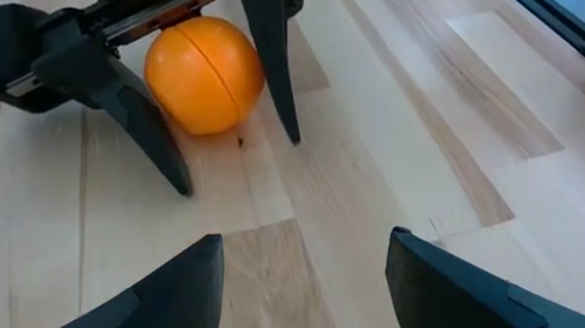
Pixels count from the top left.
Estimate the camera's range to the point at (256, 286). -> 166 millimetres
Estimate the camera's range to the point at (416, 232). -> 183 millimetres
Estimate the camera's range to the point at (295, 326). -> 157 millimetres
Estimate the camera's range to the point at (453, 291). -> 76 millimetres
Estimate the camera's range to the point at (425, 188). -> 198 millimetres
